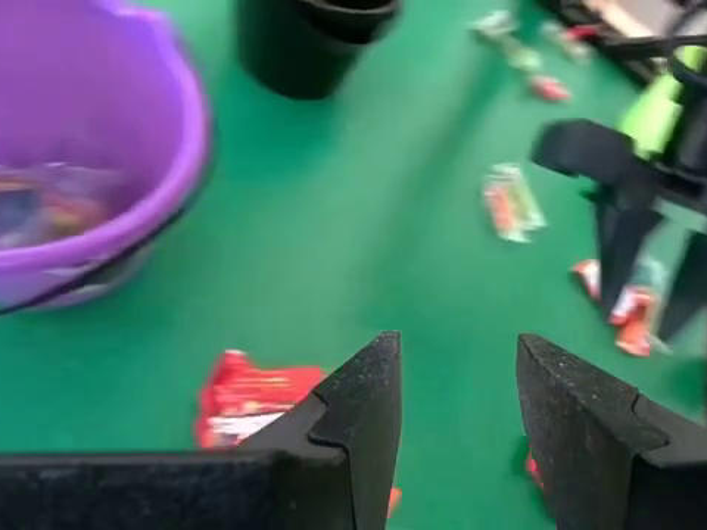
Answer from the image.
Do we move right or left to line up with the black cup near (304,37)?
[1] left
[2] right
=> [1]
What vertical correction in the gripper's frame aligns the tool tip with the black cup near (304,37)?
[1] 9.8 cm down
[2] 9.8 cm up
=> [2]
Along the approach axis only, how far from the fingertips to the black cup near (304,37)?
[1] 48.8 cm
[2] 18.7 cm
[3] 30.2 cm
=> [3]
